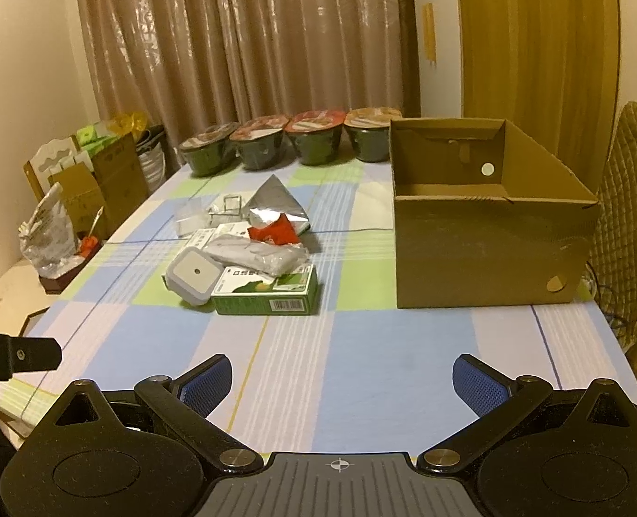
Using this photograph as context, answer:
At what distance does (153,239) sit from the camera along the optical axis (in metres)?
0.600

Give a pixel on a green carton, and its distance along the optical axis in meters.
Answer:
[268,296], 0.374 meters

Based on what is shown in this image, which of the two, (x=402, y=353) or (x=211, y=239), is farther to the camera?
(x=211, y=239)

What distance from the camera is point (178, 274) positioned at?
1.310 ft

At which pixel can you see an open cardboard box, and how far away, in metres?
(484,226), 0.294 metres

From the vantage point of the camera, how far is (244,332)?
0.374 meters

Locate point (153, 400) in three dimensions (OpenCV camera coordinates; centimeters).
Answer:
(-3.9, 3.2, 7.0)

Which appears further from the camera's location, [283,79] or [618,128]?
[283,79]

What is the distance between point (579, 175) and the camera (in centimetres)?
82.6

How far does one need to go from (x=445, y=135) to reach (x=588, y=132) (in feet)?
2.019

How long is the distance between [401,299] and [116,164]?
1.414 meters

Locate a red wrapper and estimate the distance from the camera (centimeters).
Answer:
(276, 232), 46.4 centimeters

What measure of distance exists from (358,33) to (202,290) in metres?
1.525

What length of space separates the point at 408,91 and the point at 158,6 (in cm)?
140.8

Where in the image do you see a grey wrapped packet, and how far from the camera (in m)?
[257,252], 0.409 m

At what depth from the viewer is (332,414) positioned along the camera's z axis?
0.910ft

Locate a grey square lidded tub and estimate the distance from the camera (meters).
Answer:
(194, 274), 0.414 meters

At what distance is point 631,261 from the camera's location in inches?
23.85

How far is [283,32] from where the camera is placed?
1.429 metres

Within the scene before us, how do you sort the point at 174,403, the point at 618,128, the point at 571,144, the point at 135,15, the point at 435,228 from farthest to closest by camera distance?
1. the point at 135,15
2. the point at 571,144
3. the point at 618,128
4. the point at 435,228
5. the point at 174,403

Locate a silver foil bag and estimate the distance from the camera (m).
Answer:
[276, 203], 0.512 m

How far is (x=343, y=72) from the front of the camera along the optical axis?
1521 millimetres

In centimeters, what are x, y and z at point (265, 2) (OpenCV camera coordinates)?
(-27.5, -123.9, 134.3)
